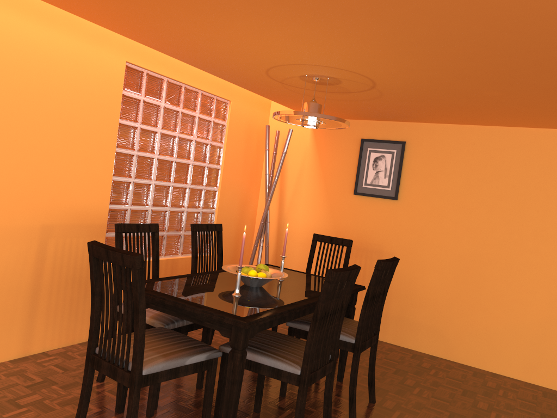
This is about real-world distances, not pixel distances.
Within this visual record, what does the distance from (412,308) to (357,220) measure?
0.80 meters

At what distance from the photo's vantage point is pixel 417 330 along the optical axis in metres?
3.64

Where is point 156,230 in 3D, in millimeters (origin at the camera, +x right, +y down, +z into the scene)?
(-663, 117, 2620)

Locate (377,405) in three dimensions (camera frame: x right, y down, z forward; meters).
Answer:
(0.53, 1.05, 2.58)

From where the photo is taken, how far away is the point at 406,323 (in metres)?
3.68

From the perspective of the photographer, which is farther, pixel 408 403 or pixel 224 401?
pixel 408 403

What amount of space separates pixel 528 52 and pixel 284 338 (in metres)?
1.53

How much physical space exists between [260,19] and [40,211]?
1.58 m

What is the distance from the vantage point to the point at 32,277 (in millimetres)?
2575

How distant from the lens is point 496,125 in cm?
337

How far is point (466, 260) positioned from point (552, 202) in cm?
68

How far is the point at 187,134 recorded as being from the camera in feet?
11.4

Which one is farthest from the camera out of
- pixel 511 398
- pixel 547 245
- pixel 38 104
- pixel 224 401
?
pixel 547 245

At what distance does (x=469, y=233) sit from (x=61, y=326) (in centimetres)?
276

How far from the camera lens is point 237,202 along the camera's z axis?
4106 millimetres

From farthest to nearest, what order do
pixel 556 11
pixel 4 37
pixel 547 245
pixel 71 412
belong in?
pixel 547 245
pixel 4 37
pixel 71 412
pixel 556 11

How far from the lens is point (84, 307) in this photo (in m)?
2.89

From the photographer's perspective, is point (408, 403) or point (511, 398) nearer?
point (408, 403)

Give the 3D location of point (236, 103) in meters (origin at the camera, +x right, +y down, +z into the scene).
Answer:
(-0.34, -0.86, 3.90)

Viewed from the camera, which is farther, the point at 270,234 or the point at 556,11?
the point at 270,234

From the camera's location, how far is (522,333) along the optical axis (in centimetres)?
329

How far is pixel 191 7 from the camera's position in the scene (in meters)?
1.84

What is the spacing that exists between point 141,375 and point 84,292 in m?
1.39
